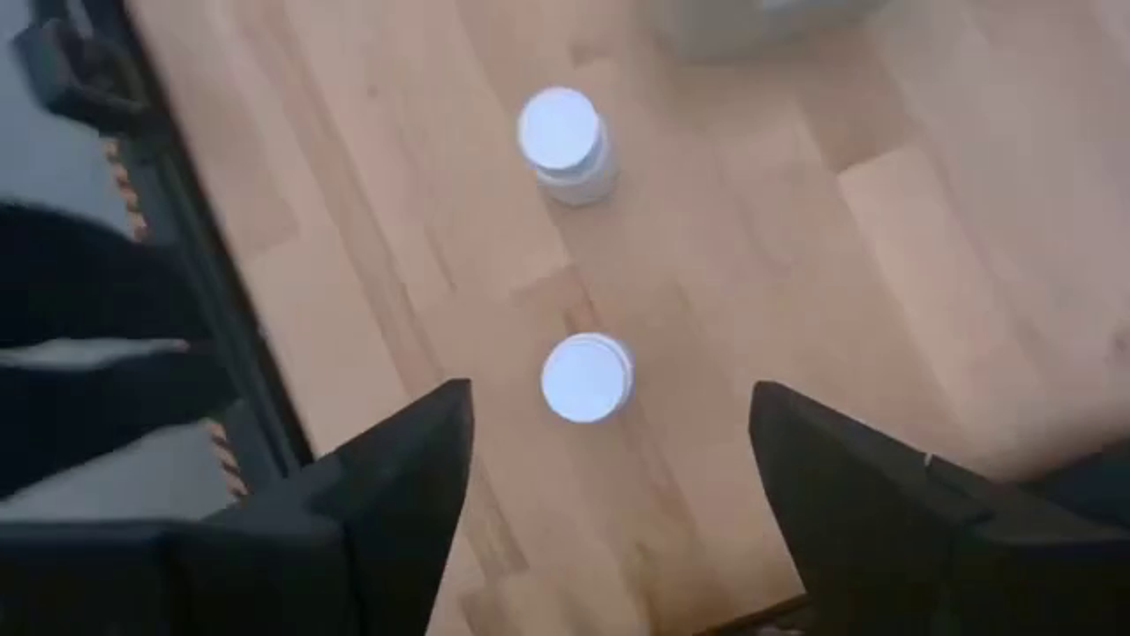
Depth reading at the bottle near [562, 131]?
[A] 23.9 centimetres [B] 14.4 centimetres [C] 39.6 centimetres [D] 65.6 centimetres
A
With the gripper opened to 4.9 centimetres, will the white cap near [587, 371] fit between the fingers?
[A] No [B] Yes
B
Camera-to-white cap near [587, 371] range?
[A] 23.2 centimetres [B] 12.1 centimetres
A
